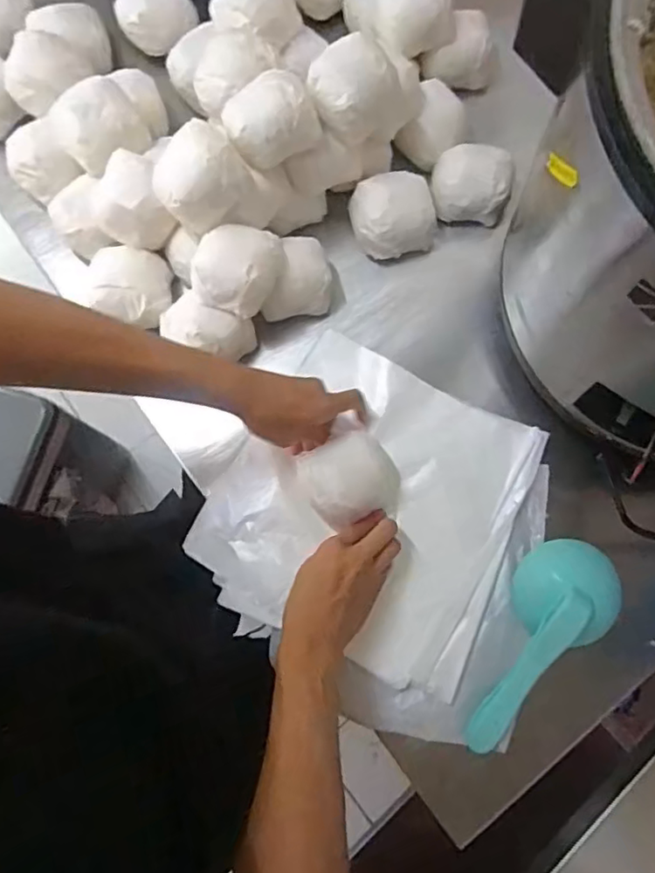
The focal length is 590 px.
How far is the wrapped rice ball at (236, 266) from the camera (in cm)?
58.0
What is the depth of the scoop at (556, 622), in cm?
53.9
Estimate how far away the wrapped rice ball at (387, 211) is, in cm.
63.1
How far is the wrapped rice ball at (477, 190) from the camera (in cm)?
64.6
